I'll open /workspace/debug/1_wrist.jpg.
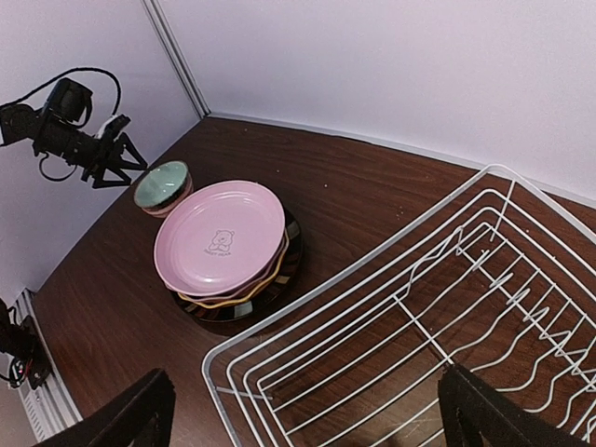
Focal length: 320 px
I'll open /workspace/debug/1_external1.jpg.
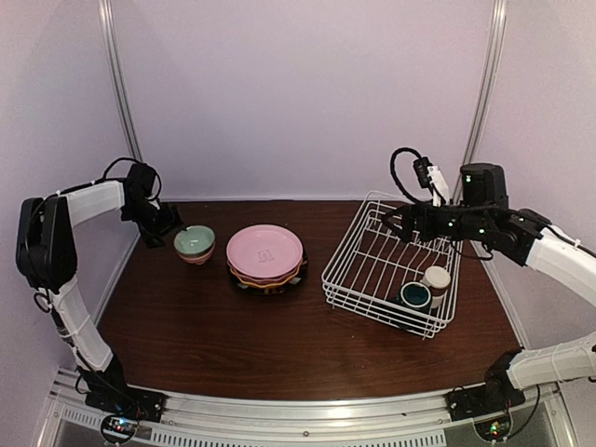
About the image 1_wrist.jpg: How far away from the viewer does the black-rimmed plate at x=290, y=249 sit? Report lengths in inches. 17.6 in
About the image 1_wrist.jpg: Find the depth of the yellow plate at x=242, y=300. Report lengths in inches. 15.4 in
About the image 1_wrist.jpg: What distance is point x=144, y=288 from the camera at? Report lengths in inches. 19.5 in
